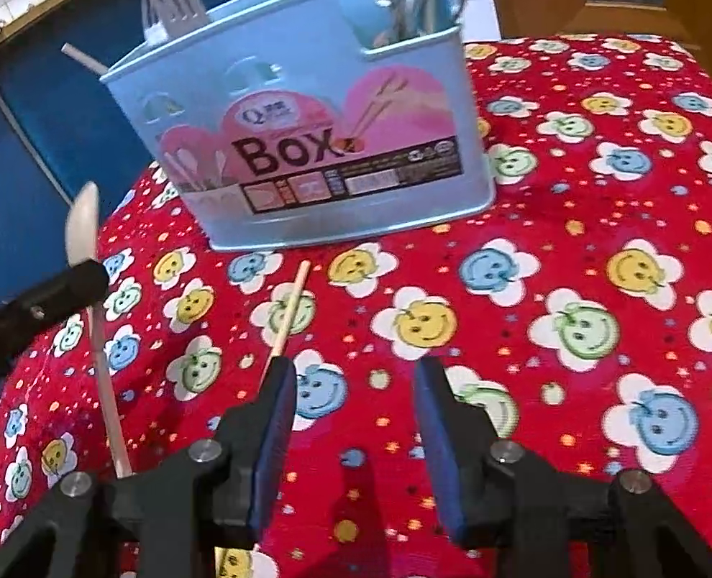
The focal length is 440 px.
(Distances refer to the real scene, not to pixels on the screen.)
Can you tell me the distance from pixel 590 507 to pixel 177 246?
1.029 ft

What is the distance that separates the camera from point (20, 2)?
27.08 inches

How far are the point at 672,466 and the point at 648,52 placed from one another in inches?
14.70

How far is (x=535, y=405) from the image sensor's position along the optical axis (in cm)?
15.9

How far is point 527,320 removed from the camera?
184mm

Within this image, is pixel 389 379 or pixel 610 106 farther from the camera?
pixel 610 106

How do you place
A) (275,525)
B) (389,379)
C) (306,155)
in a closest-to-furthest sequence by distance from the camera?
(275,525) < (389,379) < (306,155)

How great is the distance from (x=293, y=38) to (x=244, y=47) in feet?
0.078

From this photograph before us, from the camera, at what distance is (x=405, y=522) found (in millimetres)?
146

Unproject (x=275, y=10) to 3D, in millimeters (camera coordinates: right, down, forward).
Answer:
(-34, -117, 157)

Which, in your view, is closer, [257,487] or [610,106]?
[257,487]

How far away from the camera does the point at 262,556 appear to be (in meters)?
0.150

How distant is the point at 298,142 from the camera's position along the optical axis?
0.209m

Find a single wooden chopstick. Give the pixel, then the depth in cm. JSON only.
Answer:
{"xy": [290, 309], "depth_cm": 23.2}

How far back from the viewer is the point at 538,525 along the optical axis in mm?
64

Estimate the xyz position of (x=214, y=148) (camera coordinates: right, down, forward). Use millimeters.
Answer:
(-76, -74, 219)

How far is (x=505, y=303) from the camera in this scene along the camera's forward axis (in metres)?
0.194

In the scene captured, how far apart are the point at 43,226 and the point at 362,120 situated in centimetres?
58.9
